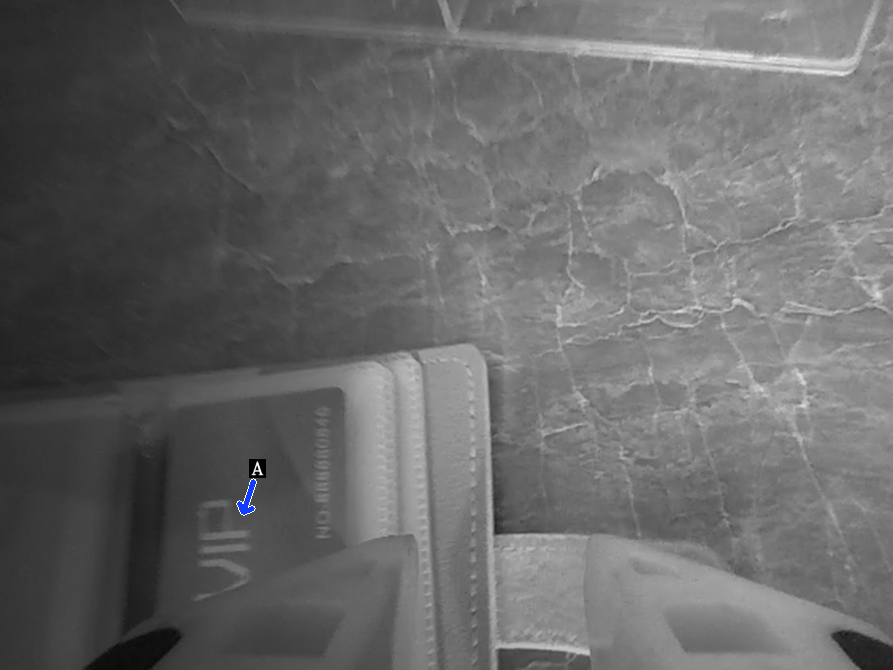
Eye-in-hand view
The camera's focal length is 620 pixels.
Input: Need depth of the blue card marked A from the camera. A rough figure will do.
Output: 13 cm.
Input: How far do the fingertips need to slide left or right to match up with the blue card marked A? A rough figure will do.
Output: Left: 6 cm.
